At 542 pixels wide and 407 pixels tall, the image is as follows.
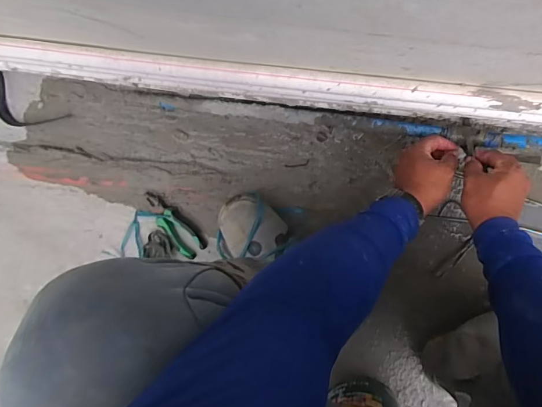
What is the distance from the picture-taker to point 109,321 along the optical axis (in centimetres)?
32.9

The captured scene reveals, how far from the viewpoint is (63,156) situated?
857 millimetres

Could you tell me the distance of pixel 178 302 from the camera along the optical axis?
36.8 centimetres

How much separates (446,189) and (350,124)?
19.9cm

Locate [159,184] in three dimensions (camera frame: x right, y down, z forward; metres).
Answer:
(-0.214, -0.043, 0.829)

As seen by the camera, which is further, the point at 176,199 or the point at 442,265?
the point at 176,199

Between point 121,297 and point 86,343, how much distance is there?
3.8 cm

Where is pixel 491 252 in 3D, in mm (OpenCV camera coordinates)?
(269, 59, 455)

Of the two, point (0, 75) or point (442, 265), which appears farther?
point (0, 75)

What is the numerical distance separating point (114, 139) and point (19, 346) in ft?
1.875

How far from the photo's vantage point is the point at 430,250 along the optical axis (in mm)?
726

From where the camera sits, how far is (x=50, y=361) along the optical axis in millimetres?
318

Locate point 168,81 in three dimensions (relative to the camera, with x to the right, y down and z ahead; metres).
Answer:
(-0.139, -0.172, 0.566)

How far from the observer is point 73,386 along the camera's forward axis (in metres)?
0.313

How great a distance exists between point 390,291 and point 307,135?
0.339 m

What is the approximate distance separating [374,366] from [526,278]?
1.473 feet

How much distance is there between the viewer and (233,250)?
75.7 cm

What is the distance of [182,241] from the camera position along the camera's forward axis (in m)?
0.828

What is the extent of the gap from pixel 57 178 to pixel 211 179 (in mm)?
317

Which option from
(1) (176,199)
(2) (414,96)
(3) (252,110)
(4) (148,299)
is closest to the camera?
(4) (148,299)

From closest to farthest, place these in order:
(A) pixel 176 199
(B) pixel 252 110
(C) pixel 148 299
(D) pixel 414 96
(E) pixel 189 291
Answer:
1. (C) pixel 148 299
2. (E) pixel 189 291
3. (D) pixel 414 96
4. (B) pixel 252 110
5. (A) pixel 176 199

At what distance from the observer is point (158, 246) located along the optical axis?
0.831 metres

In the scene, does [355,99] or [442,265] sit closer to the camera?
[355,99]
